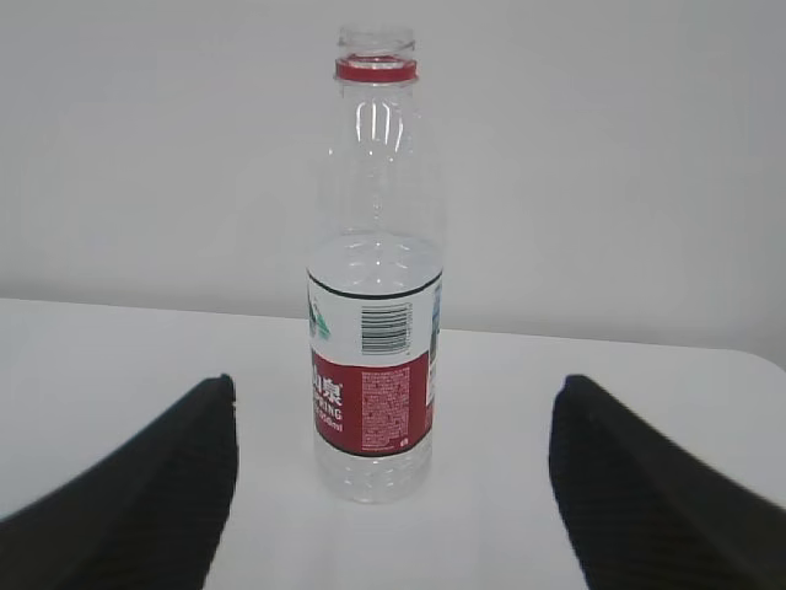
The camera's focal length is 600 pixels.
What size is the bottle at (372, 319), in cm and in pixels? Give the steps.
Physical size ≈ 22.3 cm
Endpoints: (364, 502), (386, 30)
Size in pixels = sqrt((386 - 364)^2 + (502 - 30)^2) = 473 px
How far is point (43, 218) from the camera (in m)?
0.47
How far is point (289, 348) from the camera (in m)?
0.43
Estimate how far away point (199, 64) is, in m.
0.41
